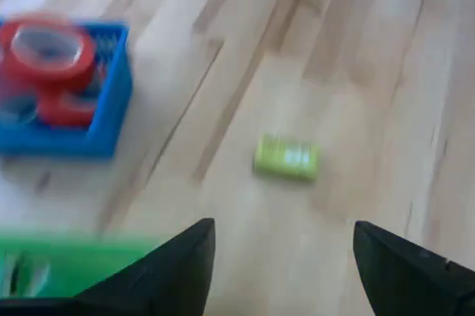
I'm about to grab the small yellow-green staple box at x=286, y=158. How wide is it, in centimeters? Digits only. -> 3.1
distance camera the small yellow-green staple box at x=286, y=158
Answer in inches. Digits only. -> 9.8
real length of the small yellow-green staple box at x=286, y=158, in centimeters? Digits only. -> 5.1
